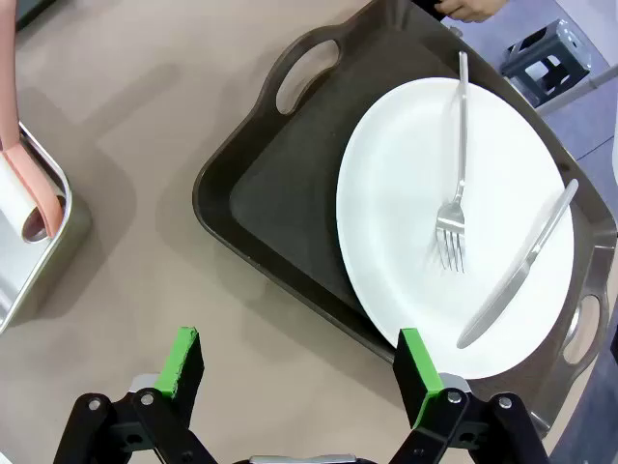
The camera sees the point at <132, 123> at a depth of 236 mm.
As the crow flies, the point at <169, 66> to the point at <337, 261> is 208 mm.
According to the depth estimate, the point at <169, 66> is 247 mm from the camera.
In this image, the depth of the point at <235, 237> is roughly 228 mm.
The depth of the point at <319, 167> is 259 mm.
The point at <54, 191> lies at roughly 174 mm from the camera.
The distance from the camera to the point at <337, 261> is 253 mm.
